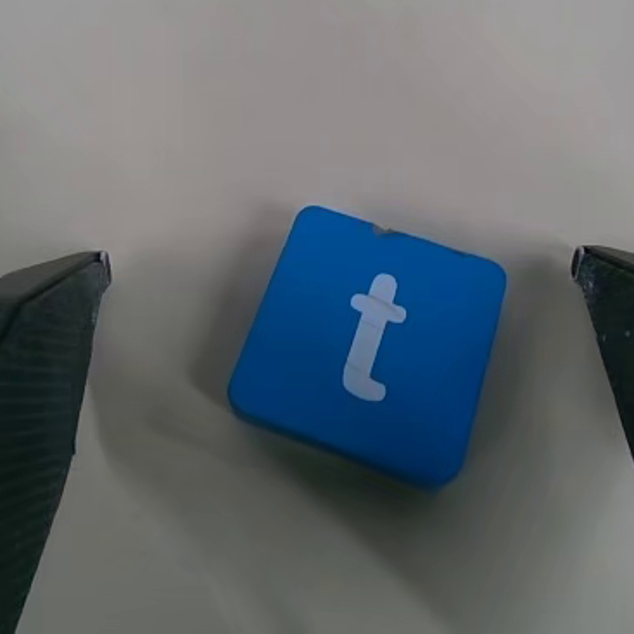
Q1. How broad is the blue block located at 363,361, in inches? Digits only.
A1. 1.2

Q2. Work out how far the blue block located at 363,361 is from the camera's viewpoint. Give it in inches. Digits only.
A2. 3.5

